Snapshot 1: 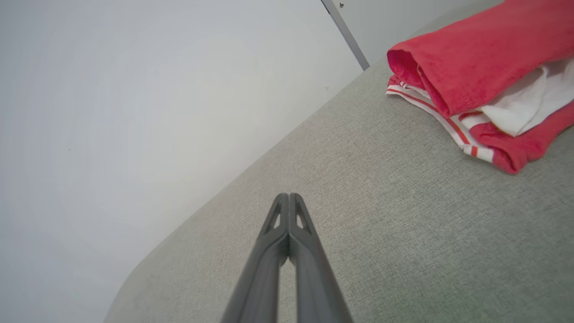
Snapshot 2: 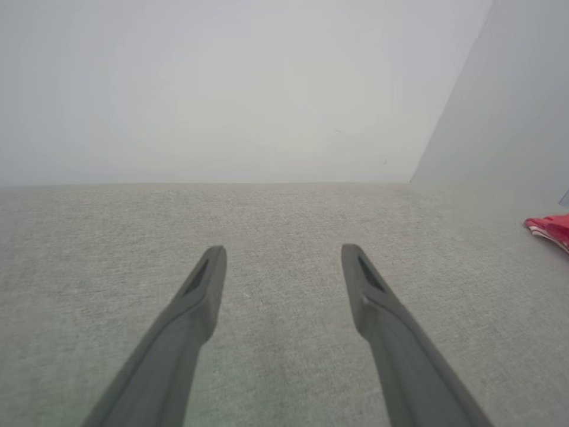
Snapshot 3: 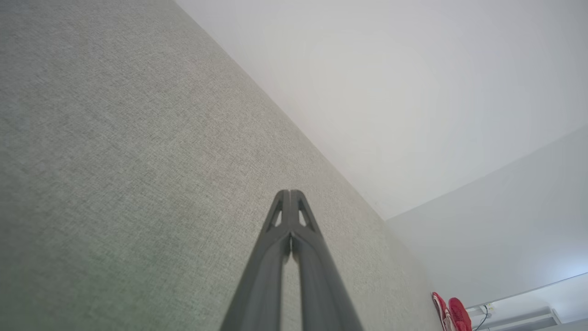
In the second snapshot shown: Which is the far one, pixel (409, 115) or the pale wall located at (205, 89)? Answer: Pixel (409, 115), I'd say.
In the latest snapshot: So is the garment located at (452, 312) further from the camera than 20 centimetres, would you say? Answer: Yep.
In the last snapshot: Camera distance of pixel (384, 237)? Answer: Looks like 38.6 centimetres.
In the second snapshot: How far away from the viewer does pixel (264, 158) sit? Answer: I'd say 52.6 centimetres.
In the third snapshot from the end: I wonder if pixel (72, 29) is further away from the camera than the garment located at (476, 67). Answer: Yep.
